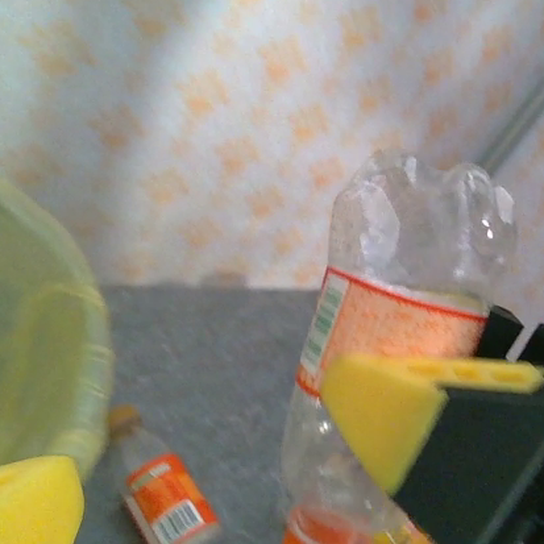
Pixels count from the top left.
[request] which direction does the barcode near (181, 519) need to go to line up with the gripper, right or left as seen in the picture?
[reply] right
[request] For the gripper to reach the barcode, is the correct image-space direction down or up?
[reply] down
